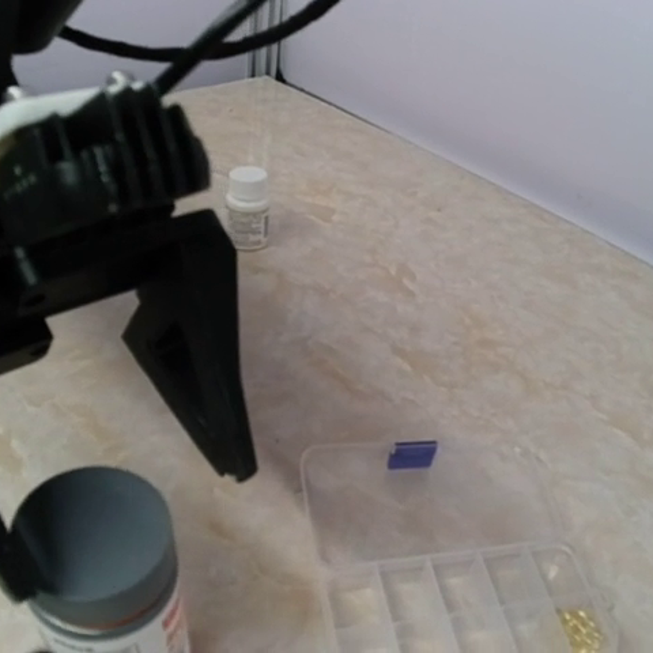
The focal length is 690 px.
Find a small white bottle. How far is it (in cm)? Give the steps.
Location: (248, 180)
Edges: (247, 166), (247, 249)
Size in pixels = 249 - 166 = 83 px
Real size: about 6.4 cm
Depth = focal length * real size / size in pixels = 690 * 6.4 / 83 = 53.2 cm
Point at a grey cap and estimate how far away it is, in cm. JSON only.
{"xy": [94, 527], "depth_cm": 19.7}
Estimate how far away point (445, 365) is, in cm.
45.5
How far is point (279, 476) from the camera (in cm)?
36.4
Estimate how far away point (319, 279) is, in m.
0.52
